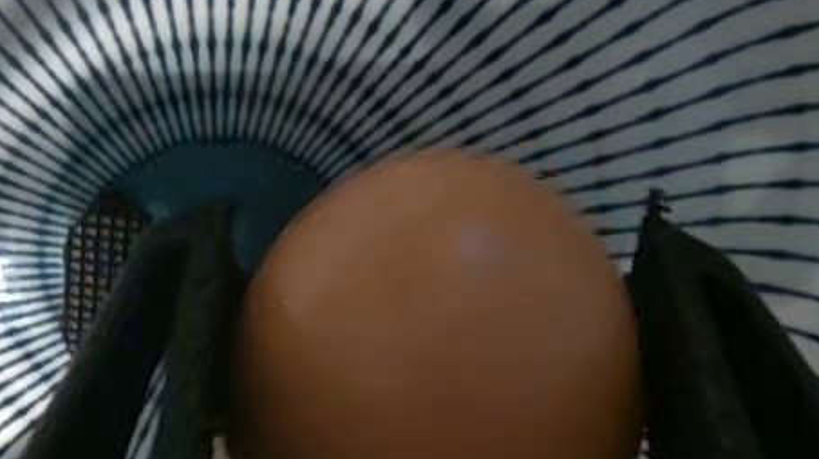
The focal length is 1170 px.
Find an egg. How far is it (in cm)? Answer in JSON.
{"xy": [433, 418], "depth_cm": 10.0}
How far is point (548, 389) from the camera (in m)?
0.101
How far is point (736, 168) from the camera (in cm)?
13.5
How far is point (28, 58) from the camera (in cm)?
12.7
